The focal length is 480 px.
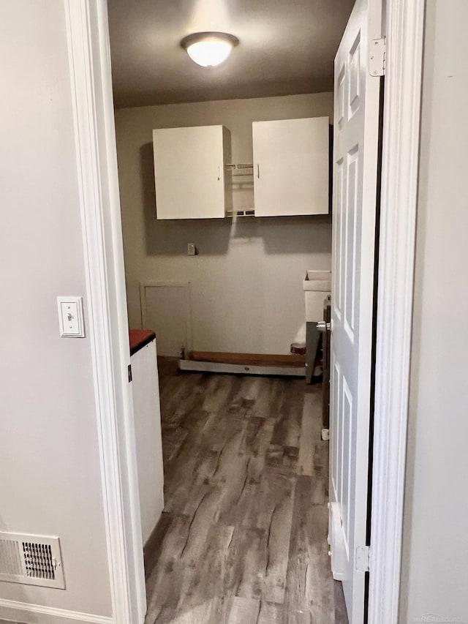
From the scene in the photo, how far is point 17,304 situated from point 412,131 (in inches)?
48.7

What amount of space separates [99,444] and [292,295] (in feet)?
9.74

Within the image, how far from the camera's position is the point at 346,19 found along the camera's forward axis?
2441 mm

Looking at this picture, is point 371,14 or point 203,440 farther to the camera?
point 203,440

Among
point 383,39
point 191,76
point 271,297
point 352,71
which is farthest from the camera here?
point 271,297

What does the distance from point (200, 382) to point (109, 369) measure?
2.70m

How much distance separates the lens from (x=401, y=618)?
1.41 metres

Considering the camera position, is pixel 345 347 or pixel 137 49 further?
pixel 137 49

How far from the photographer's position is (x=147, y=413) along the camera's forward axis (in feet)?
6.93

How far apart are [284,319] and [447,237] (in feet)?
10.4

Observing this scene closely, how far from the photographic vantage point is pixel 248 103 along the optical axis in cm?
409

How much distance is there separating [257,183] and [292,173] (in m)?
0.29

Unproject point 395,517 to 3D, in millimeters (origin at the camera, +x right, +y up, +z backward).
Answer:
(451, -573, -1342)

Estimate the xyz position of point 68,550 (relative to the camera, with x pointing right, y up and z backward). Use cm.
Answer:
(-57, -82, -166)

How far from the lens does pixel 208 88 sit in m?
3.71

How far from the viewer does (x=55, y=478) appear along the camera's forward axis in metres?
1.62

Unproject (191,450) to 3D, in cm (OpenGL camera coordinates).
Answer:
(-26, -85, -296)

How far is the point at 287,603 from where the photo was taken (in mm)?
1797

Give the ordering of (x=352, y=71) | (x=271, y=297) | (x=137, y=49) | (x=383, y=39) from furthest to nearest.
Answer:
1. (x=271, y=297)
2. (x=137, y=49)
3. (x=352, y=71)
4. (x=383, y=39)

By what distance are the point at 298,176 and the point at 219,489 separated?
2.40 metres

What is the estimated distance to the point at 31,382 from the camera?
1561mm

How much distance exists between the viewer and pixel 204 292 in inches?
176

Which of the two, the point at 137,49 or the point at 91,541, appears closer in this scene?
the point at 91,541
